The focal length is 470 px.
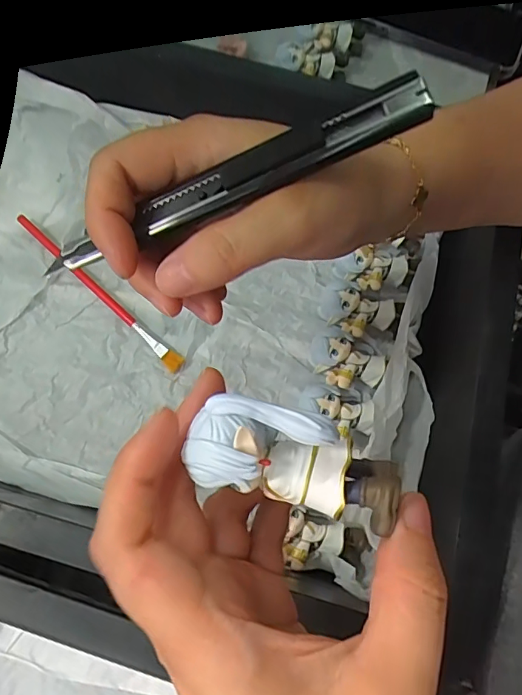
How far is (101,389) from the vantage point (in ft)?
1.034

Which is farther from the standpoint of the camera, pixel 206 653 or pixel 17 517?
pixel 17 517

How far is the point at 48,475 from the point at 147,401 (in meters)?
0.073

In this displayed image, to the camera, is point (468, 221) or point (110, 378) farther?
point (110, 378)

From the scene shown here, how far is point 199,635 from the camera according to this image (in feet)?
0.377

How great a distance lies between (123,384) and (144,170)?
0.189 m

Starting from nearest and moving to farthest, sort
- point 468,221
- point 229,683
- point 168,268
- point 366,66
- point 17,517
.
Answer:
point 229,683
point 168,268
point 17,517
point 468,221
point 366,66

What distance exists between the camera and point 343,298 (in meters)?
0.321

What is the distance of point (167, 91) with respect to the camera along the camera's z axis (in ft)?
1.094

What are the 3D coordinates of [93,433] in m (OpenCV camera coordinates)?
(-0.108, 0.056, 0.304)

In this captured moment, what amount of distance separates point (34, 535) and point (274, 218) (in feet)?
0.566

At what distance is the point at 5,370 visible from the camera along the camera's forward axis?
31.4 centimetres

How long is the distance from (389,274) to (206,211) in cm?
21.0

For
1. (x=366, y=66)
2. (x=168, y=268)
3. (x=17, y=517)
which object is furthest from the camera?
(x=366, y=66)

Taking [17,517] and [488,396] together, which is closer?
[17,517]

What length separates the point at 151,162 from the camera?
0.157 metres

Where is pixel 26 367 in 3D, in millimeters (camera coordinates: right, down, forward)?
(-157, 13, 316)

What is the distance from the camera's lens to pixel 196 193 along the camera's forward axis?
0.160 metres

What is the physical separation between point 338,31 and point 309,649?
0.451m

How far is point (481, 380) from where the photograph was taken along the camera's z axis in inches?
9.62

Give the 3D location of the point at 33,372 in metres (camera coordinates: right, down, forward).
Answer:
(-0.152, 0.017, 0.314)

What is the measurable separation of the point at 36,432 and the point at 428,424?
24.5 centimetres

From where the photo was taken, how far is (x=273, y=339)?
335 millimetres
